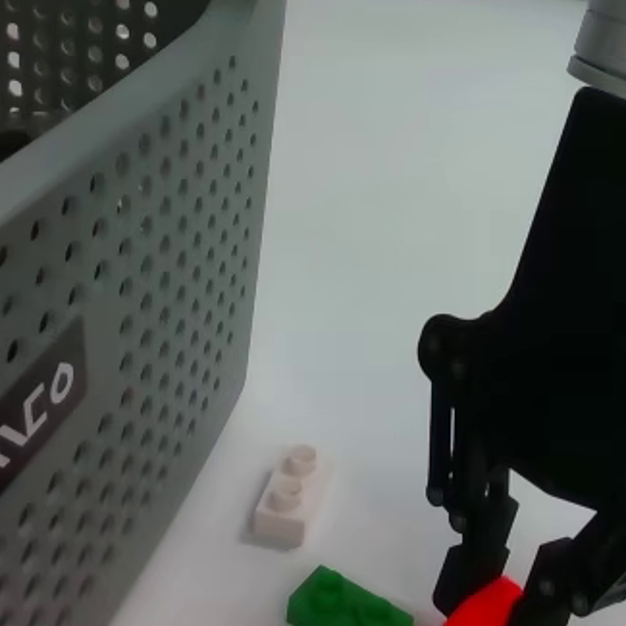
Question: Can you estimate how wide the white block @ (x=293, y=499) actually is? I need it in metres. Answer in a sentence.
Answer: Width-wise, the white block @ (x=293, y=499) comes in at 0.017 m.

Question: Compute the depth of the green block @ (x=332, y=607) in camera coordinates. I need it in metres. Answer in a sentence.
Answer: The z-distance from the camera to the green block @ (x=332, y=607) is 0.316 m.

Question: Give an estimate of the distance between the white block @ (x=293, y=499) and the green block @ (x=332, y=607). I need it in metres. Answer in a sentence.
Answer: The distance from the white block @ (x=293, y=499) to the green block @ (x=332, y=607) is 0.039 m.

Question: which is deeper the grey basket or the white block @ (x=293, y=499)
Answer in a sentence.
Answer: Measured from the camera, the farther of the grey basket and the white block @ (x=293, y=499) is the white block.

